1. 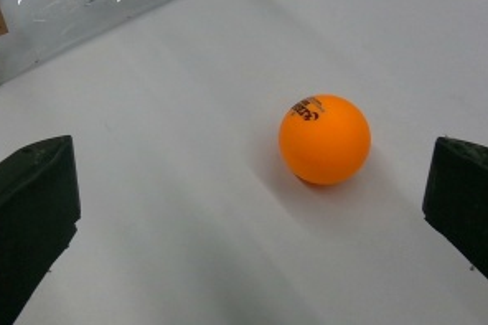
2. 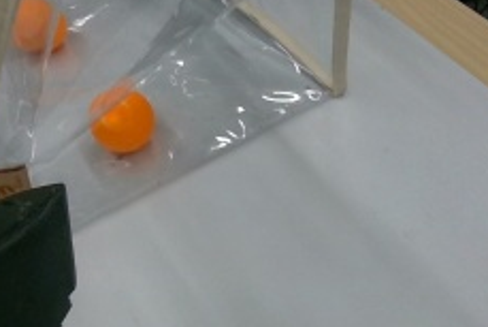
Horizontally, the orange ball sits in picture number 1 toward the right.
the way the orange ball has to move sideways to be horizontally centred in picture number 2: right.
